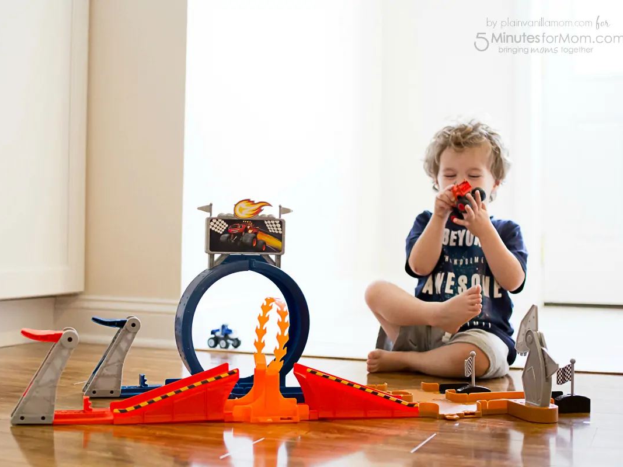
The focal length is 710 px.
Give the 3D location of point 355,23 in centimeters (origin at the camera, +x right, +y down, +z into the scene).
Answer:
(18, -85, 289)

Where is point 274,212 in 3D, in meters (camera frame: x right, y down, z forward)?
(-0.12, -0.07, 2.28)

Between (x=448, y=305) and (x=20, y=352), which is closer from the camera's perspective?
(x=448, y=305)

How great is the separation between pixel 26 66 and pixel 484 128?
105 cm

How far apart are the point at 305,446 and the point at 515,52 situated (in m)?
2.40

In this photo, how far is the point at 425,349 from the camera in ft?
4.65

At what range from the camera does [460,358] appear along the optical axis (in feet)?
4.29

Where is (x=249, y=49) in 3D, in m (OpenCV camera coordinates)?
(-0.19, -0.56, 2.17)

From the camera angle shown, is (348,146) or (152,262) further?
(348,146)

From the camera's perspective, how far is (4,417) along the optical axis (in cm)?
94

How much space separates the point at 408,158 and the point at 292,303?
214 centimetres

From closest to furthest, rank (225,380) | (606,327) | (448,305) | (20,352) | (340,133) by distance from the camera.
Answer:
1. (225,380)
2. (448,305)
3. (20,352)
4. (606,327)
5. (340,133)

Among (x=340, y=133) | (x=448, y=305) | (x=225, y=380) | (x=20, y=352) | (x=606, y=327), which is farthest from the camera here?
(x=340, y=133)

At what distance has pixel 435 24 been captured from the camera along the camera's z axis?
10.1ft

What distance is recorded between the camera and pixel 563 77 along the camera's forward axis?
2888 millimetres

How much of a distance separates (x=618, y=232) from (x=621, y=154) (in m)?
0.31

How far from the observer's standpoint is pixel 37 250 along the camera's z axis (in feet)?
5.56

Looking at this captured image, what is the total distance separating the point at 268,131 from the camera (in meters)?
2.30

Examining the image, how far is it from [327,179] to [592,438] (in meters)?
1.86

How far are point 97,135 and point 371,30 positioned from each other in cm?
158

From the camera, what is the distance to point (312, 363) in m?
1.48

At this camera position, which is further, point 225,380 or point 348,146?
point 348,146

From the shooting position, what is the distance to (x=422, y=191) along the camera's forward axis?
3124mm
